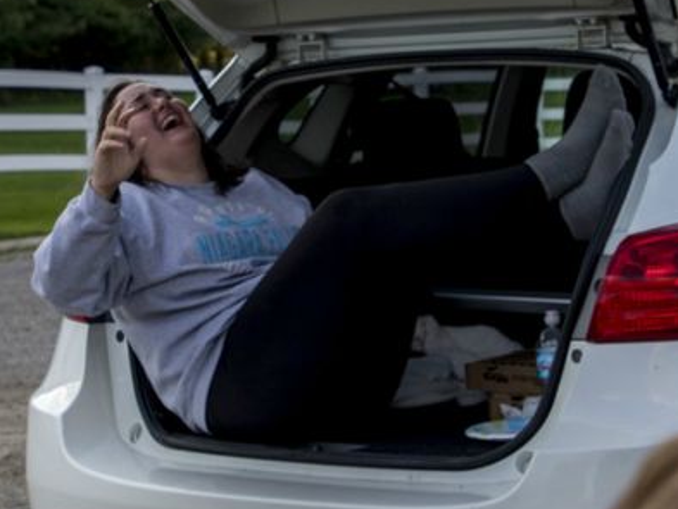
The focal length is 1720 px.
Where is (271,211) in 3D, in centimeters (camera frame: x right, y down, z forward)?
(-18, -12, 475)

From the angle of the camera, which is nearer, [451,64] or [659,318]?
[659,318]

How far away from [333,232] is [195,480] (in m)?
0.67

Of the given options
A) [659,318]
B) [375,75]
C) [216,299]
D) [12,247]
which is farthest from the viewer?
[12,247]

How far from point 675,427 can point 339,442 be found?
110 cm

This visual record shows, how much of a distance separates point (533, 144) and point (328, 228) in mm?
1936

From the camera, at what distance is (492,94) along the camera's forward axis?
19.4 feet

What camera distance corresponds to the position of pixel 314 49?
480 cm

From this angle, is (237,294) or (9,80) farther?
(9,80)

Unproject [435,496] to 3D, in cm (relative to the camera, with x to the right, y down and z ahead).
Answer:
(21, 51, 366)

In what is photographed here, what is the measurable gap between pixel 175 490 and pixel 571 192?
1.35 m

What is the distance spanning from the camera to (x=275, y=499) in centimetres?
384

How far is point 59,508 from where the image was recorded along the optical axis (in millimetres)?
4225

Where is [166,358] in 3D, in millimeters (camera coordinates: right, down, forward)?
(-421, 253, 4346)

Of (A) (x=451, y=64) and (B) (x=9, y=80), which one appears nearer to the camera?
(A) (x=451, y=64)

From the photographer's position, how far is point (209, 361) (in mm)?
4294

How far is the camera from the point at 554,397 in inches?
141

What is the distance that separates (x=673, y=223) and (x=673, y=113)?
0.32 meters

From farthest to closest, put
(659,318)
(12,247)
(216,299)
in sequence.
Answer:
1. (12,247)
2. (216,299)
3. (659,318)

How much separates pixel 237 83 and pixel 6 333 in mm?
5857

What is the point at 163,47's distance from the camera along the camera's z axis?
59216mm

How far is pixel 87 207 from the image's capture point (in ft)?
13.9

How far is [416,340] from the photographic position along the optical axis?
5.00 metres
